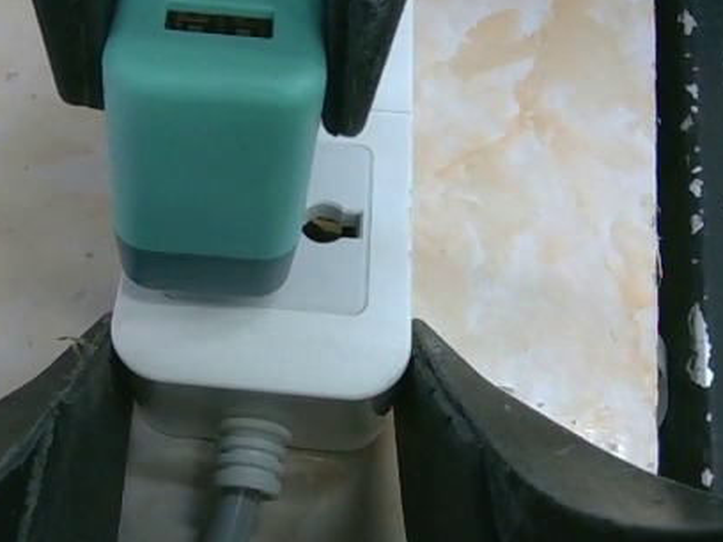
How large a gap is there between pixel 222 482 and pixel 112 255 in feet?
0.191

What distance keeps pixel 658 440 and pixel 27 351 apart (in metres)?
0.127

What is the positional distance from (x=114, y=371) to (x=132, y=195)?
1.51 inches

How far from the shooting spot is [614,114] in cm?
19.7

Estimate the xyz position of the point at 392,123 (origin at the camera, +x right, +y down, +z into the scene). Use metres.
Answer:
(0.005, -0.027, 0.142)

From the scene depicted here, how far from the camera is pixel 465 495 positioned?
9.8 centimetres

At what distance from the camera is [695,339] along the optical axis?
172 mm

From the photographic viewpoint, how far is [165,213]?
0.095 meters

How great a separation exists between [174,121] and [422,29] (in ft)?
0.427

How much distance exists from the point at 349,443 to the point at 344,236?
3.7 cm

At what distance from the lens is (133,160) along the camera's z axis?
88 mm

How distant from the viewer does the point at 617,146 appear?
7.60 inches

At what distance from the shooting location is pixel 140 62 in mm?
80

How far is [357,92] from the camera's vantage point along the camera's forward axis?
0.090m

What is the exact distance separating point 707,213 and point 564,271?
0.128ft

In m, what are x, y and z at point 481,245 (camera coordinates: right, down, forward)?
(0.026, -0.006, 0.175)

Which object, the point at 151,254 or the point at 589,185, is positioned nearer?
the point at 151,254

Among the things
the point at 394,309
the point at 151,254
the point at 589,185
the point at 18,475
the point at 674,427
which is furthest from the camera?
the point at 589,185

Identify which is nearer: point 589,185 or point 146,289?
point 146,289

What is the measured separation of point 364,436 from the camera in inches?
5.33

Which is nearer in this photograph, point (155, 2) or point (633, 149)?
point (155, 2)

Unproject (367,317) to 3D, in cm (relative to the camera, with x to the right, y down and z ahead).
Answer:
(0.1, 0.7, 12.4)

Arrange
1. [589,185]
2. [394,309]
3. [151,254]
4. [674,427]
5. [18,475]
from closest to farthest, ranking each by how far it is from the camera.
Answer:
[18,475]
[151,254]
[394,309]
[674,427]
[589,185]
